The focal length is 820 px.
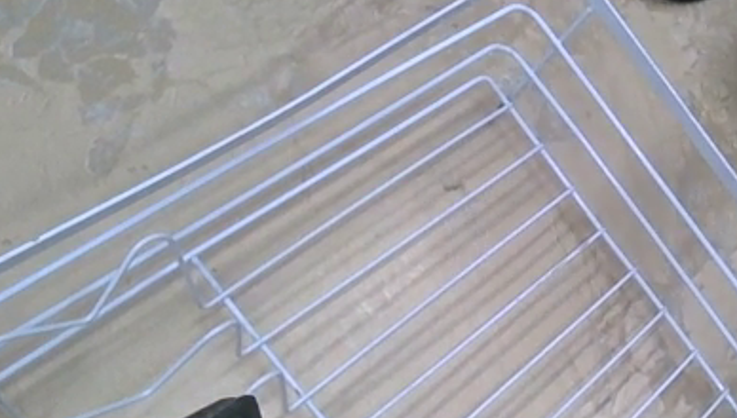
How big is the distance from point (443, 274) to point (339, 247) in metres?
0.059

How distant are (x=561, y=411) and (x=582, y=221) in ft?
0.386

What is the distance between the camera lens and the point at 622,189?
0.498 metres

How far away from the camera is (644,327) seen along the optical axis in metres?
0.470

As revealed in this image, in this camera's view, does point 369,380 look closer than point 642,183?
Yes

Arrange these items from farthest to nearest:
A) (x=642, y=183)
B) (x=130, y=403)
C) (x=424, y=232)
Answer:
1. (x=642, y=183)
2. (x=424, y=232)
3. (x=130, y=403)

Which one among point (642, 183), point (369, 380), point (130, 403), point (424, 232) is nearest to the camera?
point (130, 403)

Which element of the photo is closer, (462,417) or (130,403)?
(130,403)

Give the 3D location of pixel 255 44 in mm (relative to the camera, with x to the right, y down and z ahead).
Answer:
(-57, -88, 473)

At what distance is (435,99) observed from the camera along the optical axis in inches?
19.23

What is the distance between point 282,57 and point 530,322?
0.200 m

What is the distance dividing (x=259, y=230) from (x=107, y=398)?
0.349 ft

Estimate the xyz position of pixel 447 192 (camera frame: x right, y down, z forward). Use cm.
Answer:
(4.6, -0.9, 47.2)

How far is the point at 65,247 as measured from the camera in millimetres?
416

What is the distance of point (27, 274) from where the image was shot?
40.9cm

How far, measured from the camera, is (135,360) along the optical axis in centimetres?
40.7

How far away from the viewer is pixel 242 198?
1.450ft

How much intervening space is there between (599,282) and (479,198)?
8.8 centimetres

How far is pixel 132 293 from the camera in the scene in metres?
0.416

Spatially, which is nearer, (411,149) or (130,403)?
(130,403)

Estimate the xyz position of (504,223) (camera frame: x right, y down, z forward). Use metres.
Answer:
(0.079, 0.008, 0.473)

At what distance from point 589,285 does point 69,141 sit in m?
0.284

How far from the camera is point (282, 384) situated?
1.366 ft
